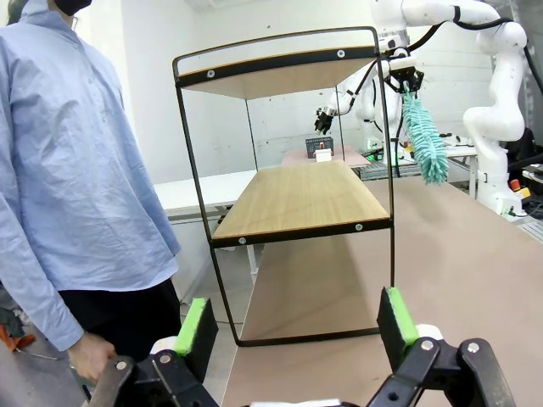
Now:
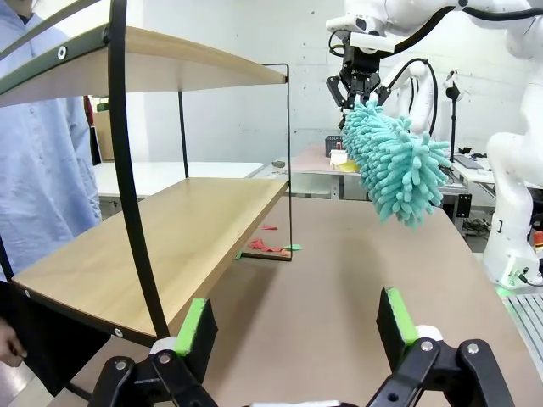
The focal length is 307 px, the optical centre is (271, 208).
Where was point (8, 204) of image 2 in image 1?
[105, 208]
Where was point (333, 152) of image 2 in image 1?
[317, 152]
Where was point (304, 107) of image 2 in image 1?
[272, 117]
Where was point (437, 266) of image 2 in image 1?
[452, 209]
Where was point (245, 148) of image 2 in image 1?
[221, 165]
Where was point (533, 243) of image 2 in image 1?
[511, 188]
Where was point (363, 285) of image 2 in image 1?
[411, 227]
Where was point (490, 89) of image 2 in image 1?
[443, 74]
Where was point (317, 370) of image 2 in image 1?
[417, 274]
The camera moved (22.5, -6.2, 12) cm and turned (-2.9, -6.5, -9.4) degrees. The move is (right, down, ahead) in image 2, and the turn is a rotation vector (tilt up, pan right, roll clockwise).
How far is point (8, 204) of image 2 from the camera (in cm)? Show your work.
Same point in image 1: (105, 208)
Lens distortion: too large to triangulate
Depth ~ 38.8 cm
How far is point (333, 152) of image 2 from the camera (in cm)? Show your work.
Same point in image 1: (317, 152)
Lens distortion: small
Corrected for the turn = (317, 152) rotated by (2.9, 6.5, 9.4) degrees = (364, 146)
Parallax in x = 364 - 333 = 31 px
Pixels from centre = 364 - 271 = 93 px
Depth = (focal length * move right - pixels from centre * move ahead) / parallax = (307 * 22.5 - 93 * 12) / 31 = (6907.5 - 1116) / 31 = 5791.5 / 31 = 186.8 cm
